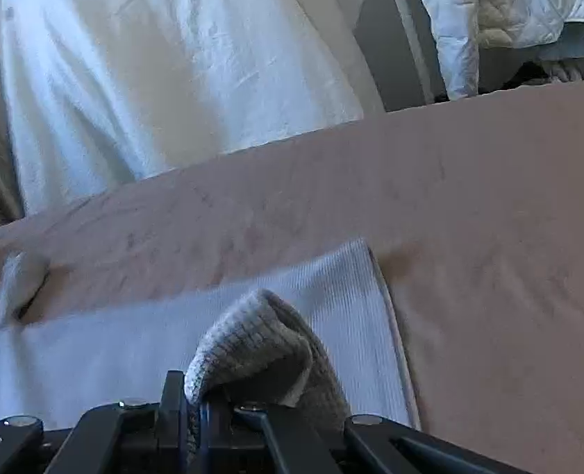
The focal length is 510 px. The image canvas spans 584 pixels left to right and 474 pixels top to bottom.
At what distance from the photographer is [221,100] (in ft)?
3.198

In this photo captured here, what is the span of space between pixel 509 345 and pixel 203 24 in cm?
84.0

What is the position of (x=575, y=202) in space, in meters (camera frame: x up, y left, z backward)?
(0.030, -0.244, -0.398)

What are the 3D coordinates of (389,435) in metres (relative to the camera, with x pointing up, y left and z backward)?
(-0.034, -0.018, -0.086)

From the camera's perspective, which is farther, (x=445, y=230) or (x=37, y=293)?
(x=37, y=293)

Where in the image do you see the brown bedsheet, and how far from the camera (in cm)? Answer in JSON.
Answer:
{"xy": [538, 277], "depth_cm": 33.9}

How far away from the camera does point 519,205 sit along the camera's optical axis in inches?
16.54

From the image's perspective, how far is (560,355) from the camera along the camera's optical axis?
27.5 centimetres

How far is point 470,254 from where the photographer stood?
38.8cm

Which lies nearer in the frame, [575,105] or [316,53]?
[575,105]

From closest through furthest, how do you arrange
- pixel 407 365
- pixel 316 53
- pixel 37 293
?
pixel 407 365 < pixel 37 293 < pixel 316 53

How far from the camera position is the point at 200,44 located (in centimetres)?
94.3

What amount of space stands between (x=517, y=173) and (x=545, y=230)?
10.0cm

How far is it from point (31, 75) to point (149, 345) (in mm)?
892

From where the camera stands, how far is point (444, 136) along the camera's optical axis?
59.3 centimetres

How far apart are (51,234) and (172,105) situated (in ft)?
1.242

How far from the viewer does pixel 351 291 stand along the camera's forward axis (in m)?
0.386

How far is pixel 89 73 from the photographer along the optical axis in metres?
0.959
